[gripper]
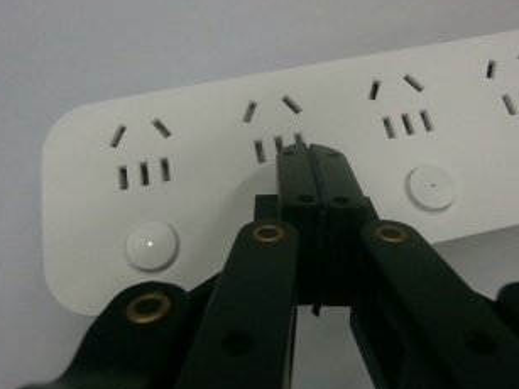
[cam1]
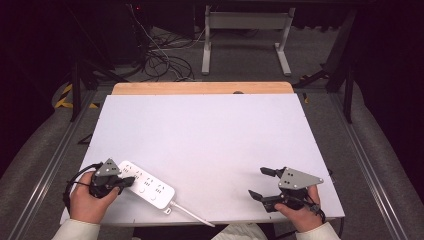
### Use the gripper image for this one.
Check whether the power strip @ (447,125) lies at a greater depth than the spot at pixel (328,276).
yes

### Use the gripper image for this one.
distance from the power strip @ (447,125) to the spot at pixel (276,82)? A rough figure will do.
58 millimeters

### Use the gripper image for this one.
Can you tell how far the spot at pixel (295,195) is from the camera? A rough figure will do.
83 millimeters

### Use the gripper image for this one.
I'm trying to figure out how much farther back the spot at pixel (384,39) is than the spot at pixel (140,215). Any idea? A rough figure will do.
53 millimeters

